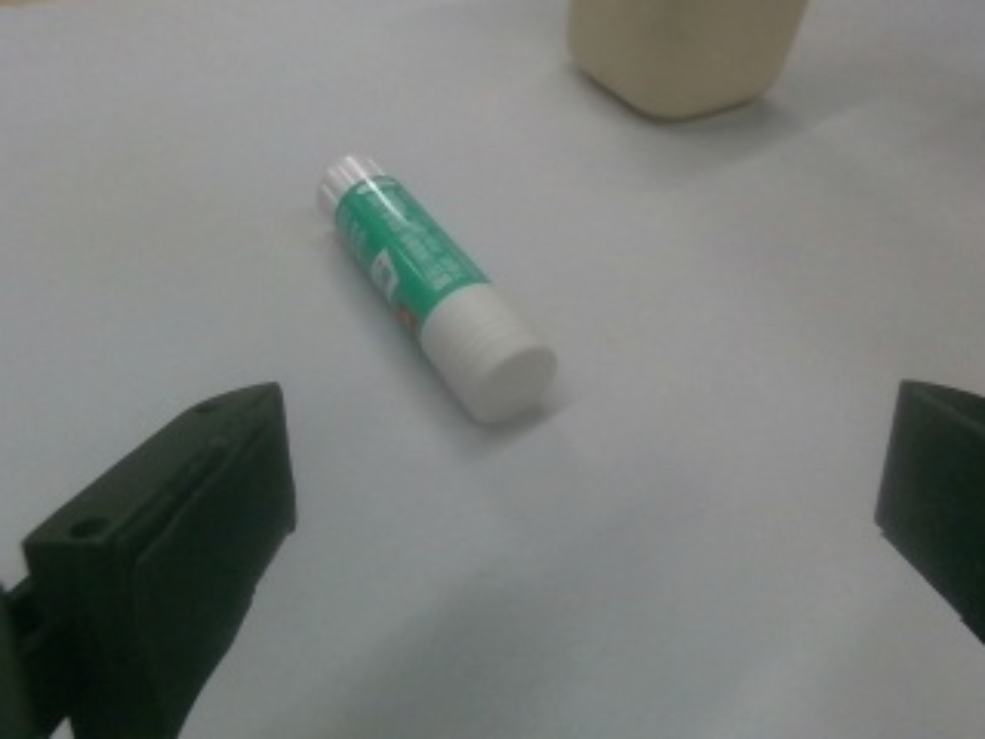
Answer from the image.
the glue stick width (real) (mm)	24
camera proximity the glue stick vs the beige cup	glue stick
the glue stick located at (x=490, y=358) distance from the beige cup located at (x=684, y=56) (mm)	173
